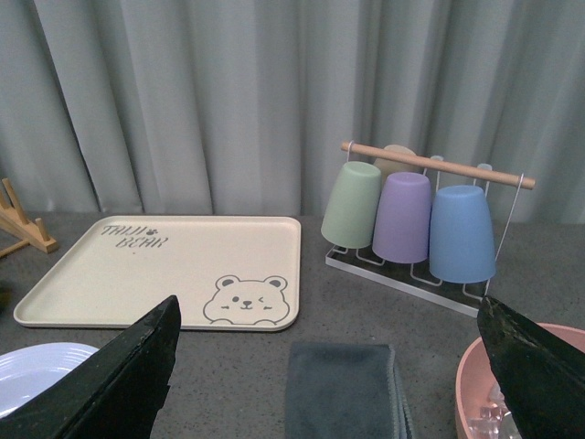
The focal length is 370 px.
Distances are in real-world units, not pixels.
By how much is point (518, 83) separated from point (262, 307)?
0.560 meters

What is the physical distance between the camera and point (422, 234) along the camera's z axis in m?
0.464

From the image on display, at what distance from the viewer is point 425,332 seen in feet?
1.482

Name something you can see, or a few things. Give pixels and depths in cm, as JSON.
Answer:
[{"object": "grey cloth", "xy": [343, 389], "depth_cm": 37.4}]

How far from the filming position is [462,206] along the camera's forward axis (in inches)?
16.53

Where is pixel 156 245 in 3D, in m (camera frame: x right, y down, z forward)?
(-0.235, 0.037, 0.628)

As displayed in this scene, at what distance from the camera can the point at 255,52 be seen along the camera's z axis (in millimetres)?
555

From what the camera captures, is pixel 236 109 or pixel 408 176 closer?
pixel 408 176

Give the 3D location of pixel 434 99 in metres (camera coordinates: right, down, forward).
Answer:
(0.249, -0.220, 0.638)

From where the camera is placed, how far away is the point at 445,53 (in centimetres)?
60.1

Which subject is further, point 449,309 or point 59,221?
point 59,221

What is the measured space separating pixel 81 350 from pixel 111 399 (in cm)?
40.5

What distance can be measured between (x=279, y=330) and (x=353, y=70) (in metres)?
0.414

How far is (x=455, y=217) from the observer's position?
42.5 centimetres

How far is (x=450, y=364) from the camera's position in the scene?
41.0cm

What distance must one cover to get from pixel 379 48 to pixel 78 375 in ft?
2.119

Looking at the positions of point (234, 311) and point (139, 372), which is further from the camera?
point (234, 311)

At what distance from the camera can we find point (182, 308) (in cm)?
49.2
